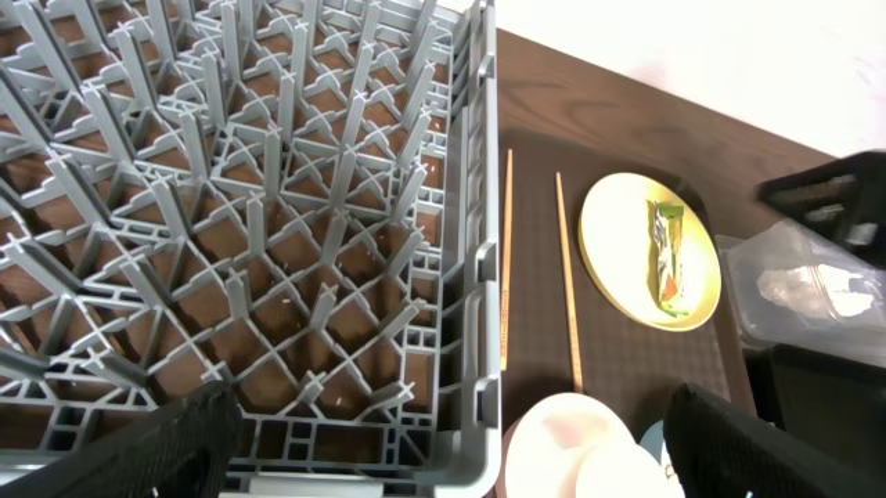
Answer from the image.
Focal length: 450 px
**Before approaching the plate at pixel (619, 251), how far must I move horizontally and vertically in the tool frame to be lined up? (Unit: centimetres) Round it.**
Right 19 cm; down 14 cm.

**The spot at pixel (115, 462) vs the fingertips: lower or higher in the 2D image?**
Lower.

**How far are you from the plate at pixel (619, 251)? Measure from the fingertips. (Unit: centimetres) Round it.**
44 cm.

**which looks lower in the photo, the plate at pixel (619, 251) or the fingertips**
The fingertips.

